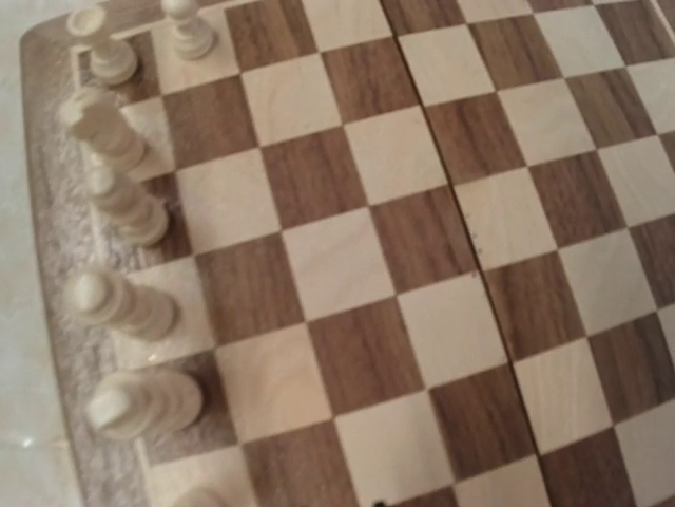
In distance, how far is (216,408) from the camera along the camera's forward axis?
161 mm

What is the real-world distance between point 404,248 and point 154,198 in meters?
0.085

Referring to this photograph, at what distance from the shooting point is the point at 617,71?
0.192 metres

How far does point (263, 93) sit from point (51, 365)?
0.128 meters

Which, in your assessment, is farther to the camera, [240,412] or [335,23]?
[335,23]

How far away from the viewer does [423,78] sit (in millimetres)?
188

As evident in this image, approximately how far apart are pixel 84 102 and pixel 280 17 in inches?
3.34

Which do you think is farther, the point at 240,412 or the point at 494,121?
the point at 494,121

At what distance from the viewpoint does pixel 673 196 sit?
180 mm

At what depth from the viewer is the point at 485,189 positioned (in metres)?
0.178

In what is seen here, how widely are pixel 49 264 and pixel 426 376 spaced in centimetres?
13.1

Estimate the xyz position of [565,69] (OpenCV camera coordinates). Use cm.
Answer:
(9.0, -7.1, 19.1)

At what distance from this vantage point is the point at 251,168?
17.9 centimetres

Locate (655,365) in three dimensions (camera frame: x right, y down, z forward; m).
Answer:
(0.110, 0.038, 0.165)

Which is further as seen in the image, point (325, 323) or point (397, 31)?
point (397, 31)

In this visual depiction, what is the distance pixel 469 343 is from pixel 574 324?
3.7cm

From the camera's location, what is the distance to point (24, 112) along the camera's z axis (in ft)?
0.606

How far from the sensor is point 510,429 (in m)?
0.160

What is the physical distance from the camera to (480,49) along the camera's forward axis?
0.192 meters

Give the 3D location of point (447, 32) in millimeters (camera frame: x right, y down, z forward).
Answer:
(44, -84, 193)

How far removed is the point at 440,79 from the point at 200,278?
10.9 cm
